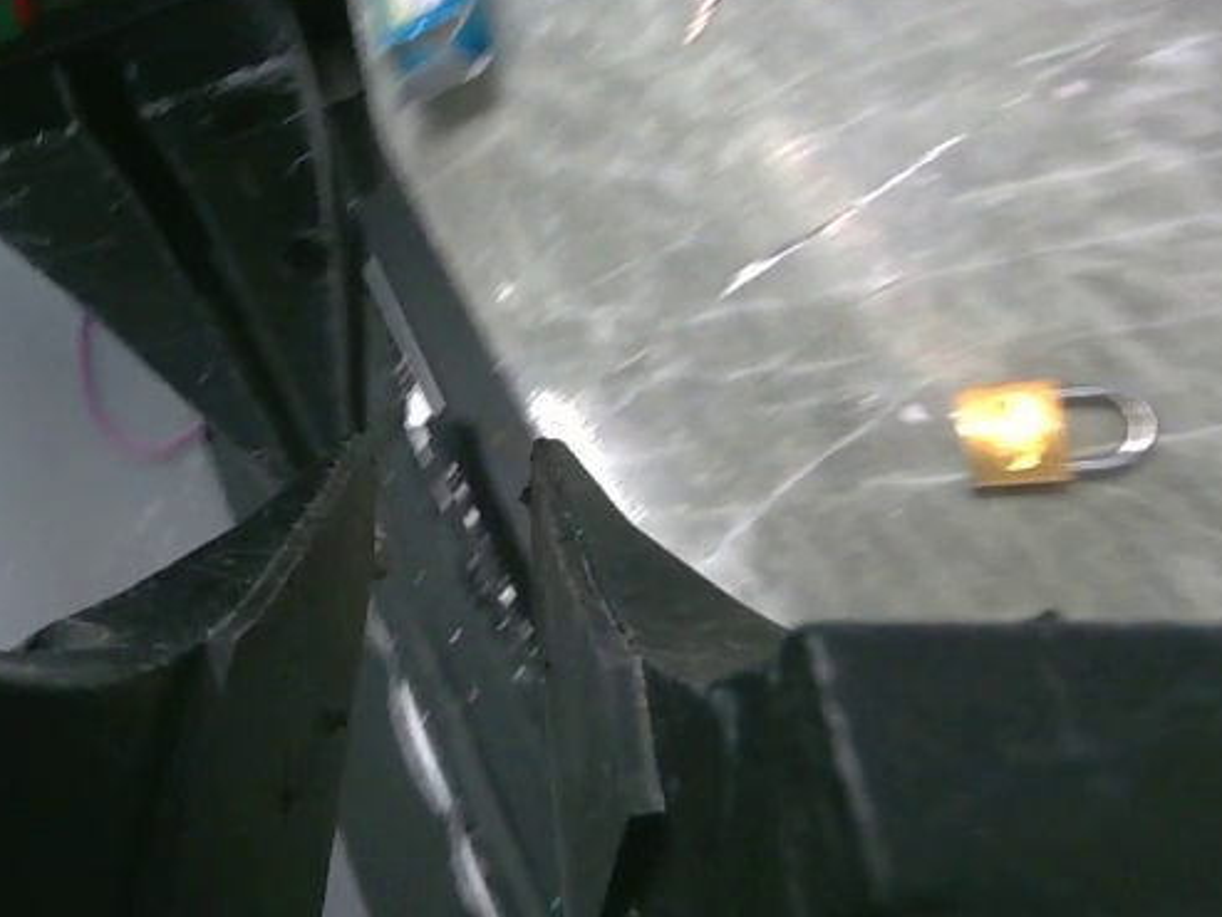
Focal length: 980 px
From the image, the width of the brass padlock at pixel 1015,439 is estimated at 35 millimetres.
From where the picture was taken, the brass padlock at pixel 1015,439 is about 337 millimetres away.
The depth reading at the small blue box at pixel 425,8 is 490 millimetres.
